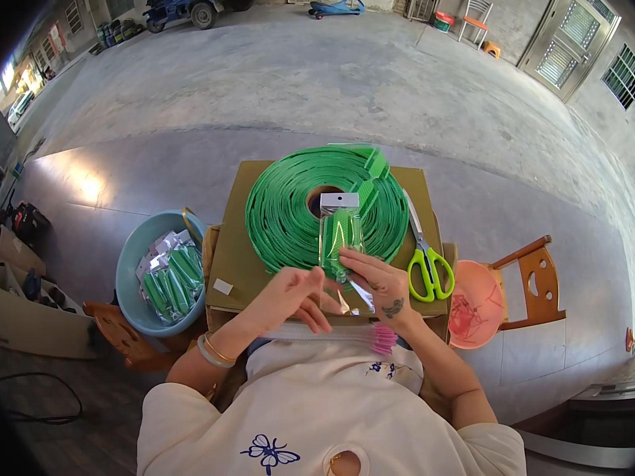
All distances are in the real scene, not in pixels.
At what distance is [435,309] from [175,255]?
648 millimetres

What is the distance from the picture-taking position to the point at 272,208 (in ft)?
1.43

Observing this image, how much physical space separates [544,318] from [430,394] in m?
0.45

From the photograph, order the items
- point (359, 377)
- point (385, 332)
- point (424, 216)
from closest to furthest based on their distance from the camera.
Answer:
point (359, 377)
point (385, 332)
point (424, 216)

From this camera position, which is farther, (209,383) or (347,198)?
(347,198)

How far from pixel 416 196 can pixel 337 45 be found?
205.9cm

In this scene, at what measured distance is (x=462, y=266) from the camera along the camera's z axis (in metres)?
0.64

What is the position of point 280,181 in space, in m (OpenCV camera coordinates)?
(-0.072, -0.109, 0.461)

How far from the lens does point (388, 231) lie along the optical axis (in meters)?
0.42

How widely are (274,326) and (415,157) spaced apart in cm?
119.3

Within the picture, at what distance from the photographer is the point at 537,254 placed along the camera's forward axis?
1.557 ft

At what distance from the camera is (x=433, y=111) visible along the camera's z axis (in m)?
1.37

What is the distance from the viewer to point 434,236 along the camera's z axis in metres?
0.46

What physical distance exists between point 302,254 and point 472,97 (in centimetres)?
212.5

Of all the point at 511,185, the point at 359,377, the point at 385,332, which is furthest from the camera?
the point at 511,185

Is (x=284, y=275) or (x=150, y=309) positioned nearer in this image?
(x=284, y=275)

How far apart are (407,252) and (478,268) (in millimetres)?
349

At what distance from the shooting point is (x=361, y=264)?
309 millimetres

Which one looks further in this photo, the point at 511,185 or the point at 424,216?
the point at 511,185

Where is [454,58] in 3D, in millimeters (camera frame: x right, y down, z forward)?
(1427, -1972, 1781)

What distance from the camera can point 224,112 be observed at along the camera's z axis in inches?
51.68

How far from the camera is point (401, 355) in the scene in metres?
0.39

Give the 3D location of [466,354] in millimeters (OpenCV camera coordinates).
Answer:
(638, 512, 822)
